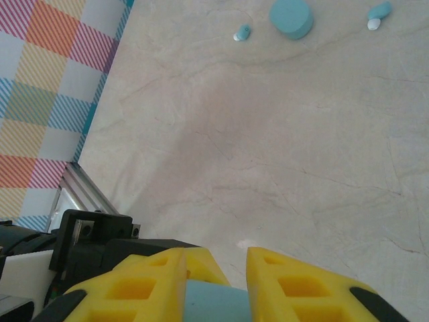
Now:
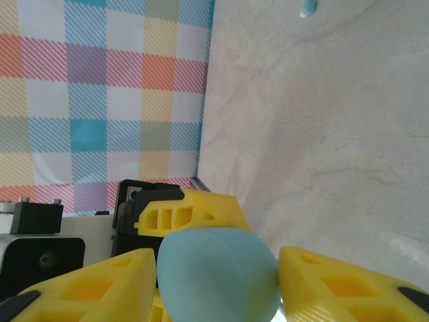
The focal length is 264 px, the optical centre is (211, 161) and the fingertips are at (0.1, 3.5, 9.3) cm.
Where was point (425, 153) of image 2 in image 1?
[311, 188]
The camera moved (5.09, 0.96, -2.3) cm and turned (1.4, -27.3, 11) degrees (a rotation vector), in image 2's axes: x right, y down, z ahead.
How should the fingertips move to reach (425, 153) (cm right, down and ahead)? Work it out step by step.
Match in image 1: (311, 188)
Lens distortion: small
Corrected for the turn = (311, 188) rotated by (-1.4, 27.3, -11) degrees = (511, 164)
Shift in x = 511 - 425 = 86 px
Pixels from centre = 511 - 211 = 300 px
Depth = (focal length * move right - pixels from centre * move ahead) / shift = (264 * 5.09 - 300 * (-2.3)) / 86 = (1343.76 - (-690)) / 86 = 2033.76 / 86 = 23.6 cm
Right of the camera ≈ 19.4 cm
Down from the camera ≈ -0.8 cm
From the fingertips = (right, down, depth) - fingertips = (19.4, -0.8, 23.6) - (0.1, 3.5, 9.3) = (19.3, -4.3, 14.3) cm
Between the fingers? no
